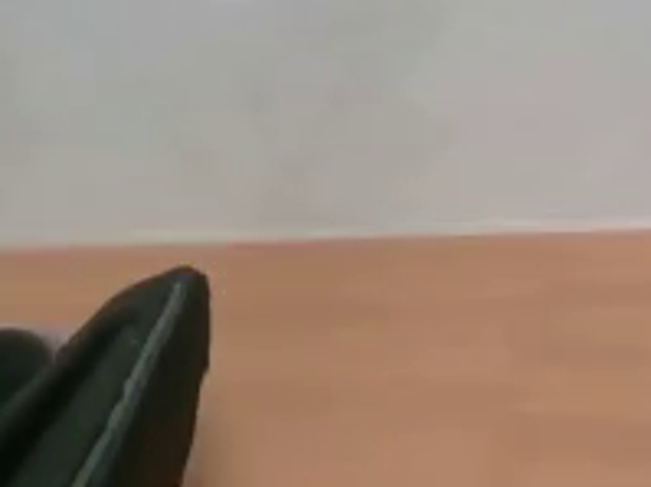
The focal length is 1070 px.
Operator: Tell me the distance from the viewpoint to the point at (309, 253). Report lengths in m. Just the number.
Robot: 0.944
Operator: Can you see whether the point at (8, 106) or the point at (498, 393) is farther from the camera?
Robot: point at (8, 106)
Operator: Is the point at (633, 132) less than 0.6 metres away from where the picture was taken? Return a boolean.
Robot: False
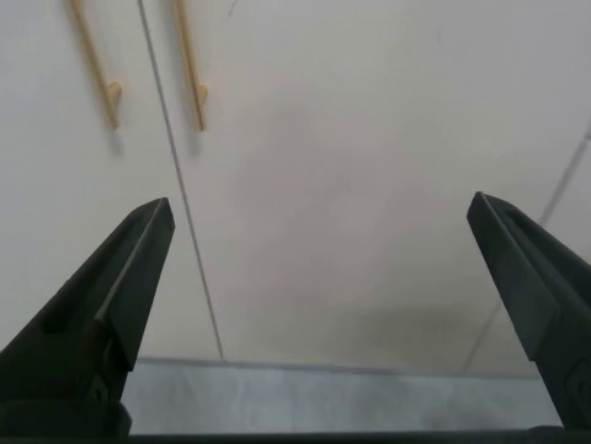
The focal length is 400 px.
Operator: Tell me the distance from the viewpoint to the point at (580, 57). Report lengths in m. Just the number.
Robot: 0.321
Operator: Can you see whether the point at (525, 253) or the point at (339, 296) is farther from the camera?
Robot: point at (339, 296)
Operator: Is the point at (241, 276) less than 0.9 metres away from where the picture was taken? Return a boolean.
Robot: True
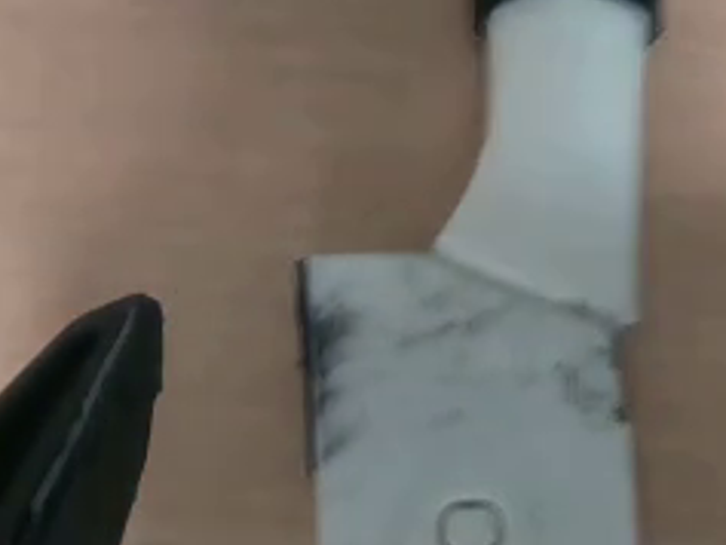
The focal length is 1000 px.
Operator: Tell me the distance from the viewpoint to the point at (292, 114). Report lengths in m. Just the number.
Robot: 0.148
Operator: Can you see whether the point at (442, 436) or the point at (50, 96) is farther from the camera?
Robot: point at (50, 96)
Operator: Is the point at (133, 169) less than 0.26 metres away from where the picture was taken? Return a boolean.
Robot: True
